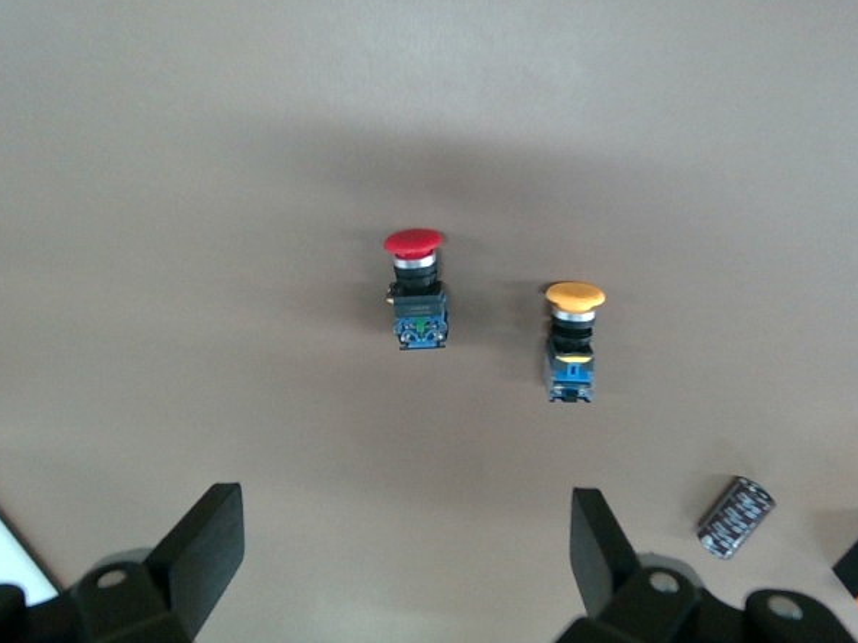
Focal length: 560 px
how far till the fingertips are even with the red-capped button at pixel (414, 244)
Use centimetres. Approximately 21.2 centimetres
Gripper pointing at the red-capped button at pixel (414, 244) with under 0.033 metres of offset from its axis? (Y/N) N
